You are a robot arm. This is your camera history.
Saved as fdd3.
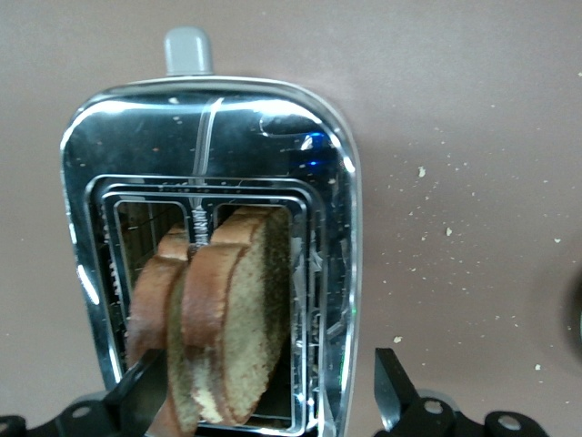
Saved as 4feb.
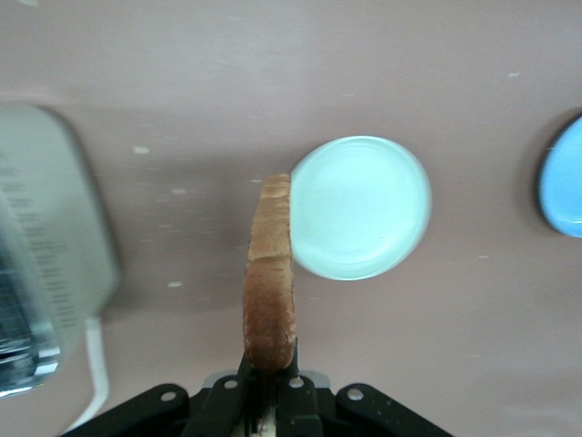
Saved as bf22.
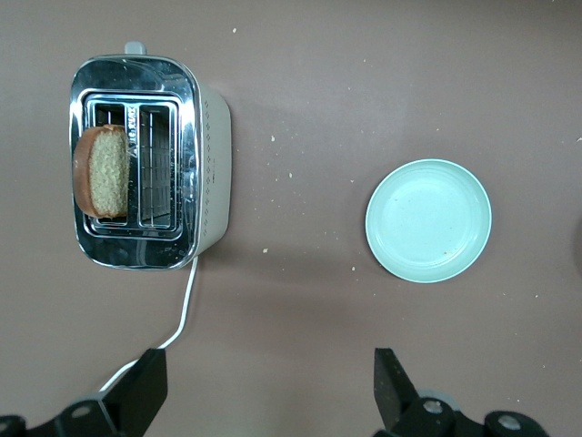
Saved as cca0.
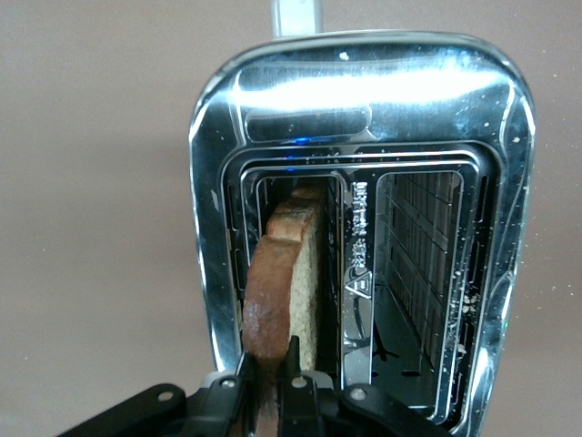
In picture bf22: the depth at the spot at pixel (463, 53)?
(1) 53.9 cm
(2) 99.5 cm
(1)
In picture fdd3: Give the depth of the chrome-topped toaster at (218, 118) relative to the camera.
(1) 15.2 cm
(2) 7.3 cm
(1)
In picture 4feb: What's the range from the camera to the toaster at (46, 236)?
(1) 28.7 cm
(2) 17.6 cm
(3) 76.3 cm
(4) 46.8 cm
(1)
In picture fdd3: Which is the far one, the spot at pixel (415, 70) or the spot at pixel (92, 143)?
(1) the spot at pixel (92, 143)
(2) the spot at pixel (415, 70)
(2)
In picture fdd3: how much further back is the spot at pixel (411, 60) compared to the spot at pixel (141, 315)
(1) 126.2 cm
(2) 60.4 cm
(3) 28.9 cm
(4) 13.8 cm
(4)
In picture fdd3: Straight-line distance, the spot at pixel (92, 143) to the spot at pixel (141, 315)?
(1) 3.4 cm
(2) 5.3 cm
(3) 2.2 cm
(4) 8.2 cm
(4)
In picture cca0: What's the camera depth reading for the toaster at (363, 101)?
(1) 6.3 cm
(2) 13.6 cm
(2)
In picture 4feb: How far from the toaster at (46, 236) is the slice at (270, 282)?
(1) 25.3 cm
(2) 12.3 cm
(1)
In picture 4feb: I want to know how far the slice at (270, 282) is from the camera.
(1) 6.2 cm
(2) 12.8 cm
(2)
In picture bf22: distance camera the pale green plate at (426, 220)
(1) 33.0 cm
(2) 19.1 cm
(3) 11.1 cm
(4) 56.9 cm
(4)
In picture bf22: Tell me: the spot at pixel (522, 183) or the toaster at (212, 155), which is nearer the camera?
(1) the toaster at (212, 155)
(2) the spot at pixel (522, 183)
(1)
